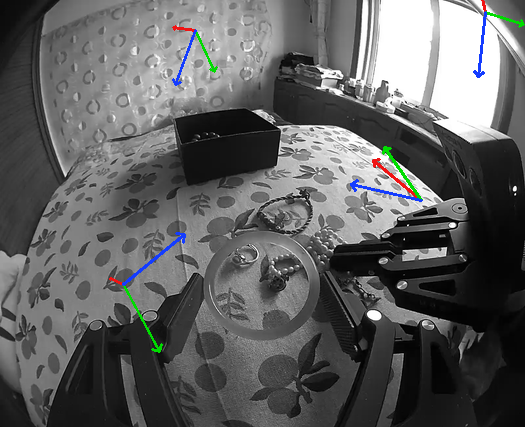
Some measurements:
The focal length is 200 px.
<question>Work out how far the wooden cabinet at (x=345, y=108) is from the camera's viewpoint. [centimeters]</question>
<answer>128.5 centimeters</answer>
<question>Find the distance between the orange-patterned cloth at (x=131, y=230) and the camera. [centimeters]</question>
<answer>18.2 centimeters</answer>
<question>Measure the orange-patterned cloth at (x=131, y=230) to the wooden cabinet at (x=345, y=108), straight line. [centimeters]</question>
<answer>161.8 centimeters</answer>
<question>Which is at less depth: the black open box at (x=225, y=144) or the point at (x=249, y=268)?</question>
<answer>the point at (x=249, y=268)</answer>
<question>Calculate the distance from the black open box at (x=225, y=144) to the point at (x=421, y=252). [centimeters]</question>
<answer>26.7 centimeters</answer>
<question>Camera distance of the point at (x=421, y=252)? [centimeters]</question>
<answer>18.5 centimeters</answer>
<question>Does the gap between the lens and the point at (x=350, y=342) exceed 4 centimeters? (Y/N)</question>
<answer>Y</answer>
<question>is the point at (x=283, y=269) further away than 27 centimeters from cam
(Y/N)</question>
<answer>N</answer>
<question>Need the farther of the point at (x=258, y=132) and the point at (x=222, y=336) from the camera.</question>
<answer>the point at (x=258, y=132)</answer>
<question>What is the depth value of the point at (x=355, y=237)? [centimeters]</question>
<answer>19.4 centimeters</answer>
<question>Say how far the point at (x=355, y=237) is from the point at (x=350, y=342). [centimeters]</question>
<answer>14.6 centimeters</answer>
